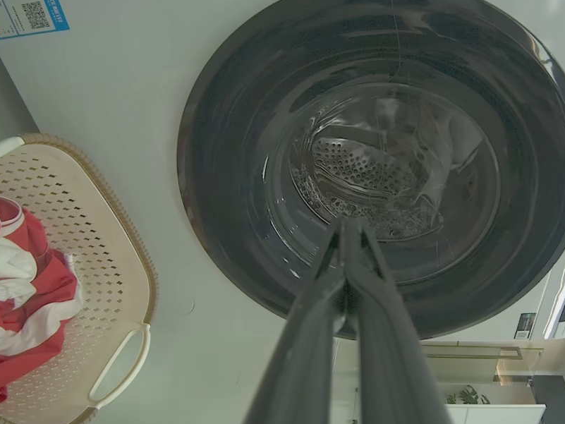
The distance between the lens and the point at (303, 7) is 33.6 centimetres.
Between the point at (292, 132) and the point at (532, 90), the greater distance from the camera belongs to the point at (292, 132).
Comparing the point at (386, 22) with the point at (210, 234), the object at greater depth is the point at (210, 234).
Relative to the camera, the point at (242, 239) sits at a depth of 50.5 centimetres.
The camera depth at the point at (149, 118) is 46.5 centimetres.
